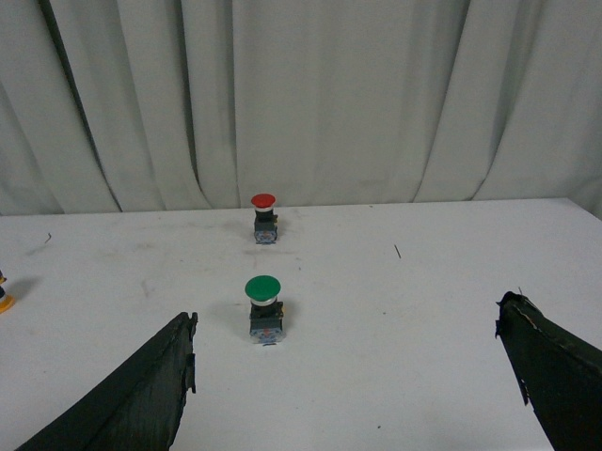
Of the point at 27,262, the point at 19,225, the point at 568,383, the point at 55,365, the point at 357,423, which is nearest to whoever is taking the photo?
the point at 568,383

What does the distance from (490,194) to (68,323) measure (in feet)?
2.378

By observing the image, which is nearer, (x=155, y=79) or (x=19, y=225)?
(x=155, y=79)

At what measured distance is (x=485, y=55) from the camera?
1.823 ft

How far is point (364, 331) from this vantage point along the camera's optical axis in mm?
446

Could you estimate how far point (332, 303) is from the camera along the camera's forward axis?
48.8cm

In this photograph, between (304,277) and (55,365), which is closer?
(55,365)

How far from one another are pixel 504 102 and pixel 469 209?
19.5 cm

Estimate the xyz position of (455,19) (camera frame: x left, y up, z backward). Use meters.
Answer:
(-0.225, 0.309, -0.543)

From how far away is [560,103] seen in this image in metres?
0.604

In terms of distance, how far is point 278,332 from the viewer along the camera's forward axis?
1.367 feet

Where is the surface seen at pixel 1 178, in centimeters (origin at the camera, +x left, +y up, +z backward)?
(53.3, 9.3, -65.8)

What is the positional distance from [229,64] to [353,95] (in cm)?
19.6

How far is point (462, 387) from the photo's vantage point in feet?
1.241

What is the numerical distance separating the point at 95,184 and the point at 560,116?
80.8 centimetres

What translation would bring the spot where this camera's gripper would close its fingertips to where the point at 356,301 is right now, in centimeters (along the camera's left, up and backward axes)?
(-6.3, -7.1, -39.1)

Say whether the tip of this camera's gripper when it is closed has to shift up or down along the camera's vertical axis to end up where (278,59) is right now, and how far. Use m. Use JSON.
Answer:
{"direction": "up", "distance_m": 0.277}

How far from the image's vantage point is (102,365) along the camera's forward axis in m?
0.410

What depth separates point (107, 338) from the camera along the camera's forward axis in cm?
44.1

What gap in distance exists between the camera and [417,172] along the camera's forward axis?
68.2cm

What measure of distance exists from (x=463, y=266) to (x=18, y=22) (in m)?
0.719

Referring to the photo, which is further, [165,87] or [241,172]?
[241,172]

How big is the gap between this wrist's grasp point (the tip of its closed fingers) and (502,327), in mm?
46

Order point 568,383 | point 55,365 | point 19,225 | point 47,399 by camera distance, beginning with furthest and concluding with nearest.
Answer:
point 19,225 > point 55,365 > point 47,399 > point 568,383

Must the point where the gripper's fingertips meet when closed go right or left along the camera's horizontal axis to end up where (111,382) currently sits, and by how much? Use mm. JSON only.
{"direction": "left", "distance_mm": 45}

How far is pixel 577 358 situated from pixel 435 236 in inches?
22.68

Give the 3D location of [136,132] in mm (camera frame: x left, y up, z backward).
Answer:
(270, 161, -611)
